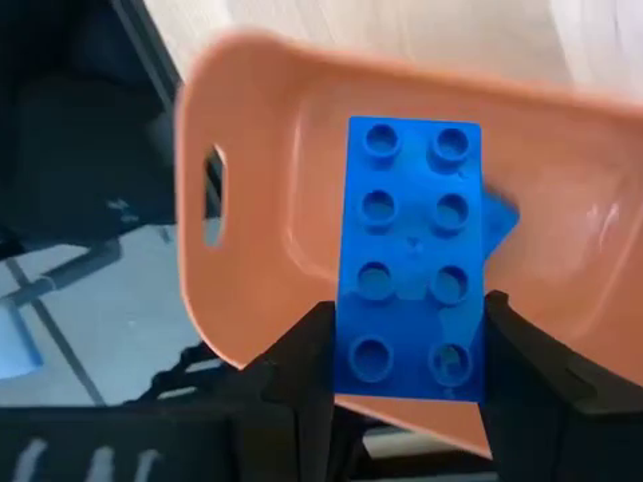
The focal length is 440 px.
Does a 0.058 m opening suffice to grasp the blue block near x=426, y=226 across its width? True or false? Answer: True
